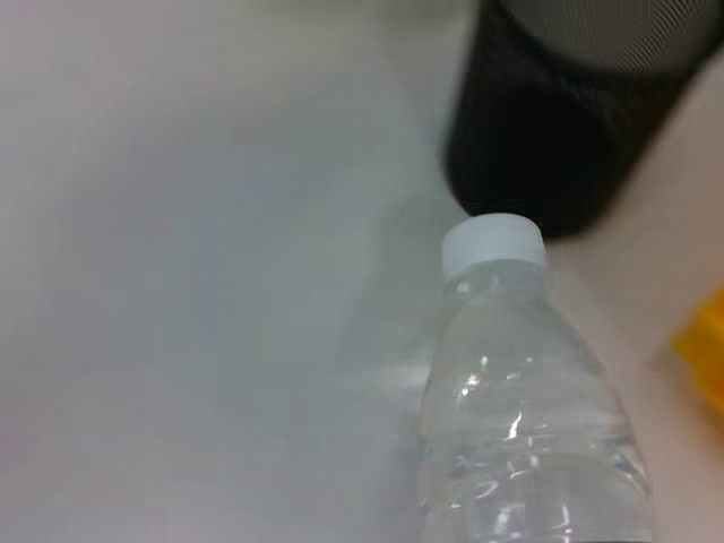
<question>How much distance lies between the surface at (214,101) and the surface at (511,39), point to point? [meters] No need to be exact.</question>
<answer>0.16 m</answer>
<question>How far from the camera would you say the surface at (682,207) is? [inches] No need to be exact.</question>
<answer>12 in</answer>
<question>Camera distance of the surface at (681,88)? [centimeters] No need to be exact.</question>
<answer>23 cm</answer>
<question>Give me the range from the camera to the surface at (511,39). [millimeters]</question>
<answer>218 mm</answer>
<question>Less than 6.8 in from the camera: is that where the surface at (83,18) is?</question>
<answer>no</answer>
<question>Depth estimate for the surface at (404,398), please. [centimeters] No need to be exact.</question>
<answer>27 cm</answer>
